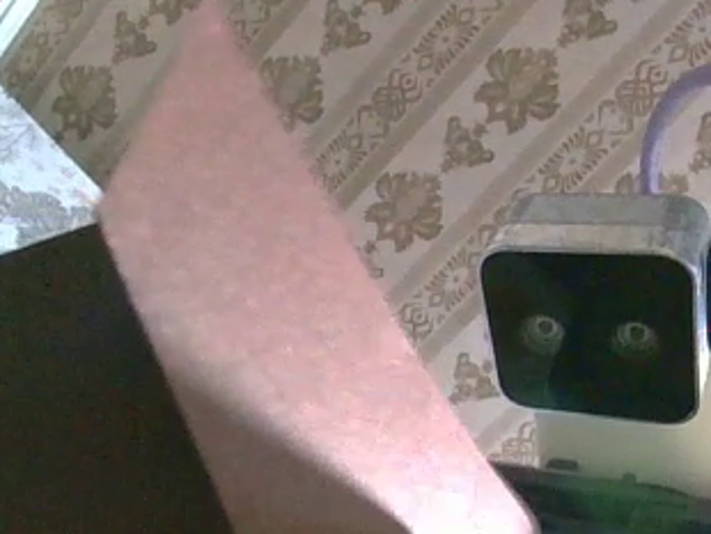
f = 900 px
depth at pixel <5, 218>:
62.1 cm
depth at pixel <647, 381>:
17.5 cm
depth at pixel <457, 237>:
73.5 cm
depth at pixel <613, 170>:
69.6 cm
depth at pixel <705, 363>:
17.4 cm
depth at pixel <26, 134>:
74.0 cm
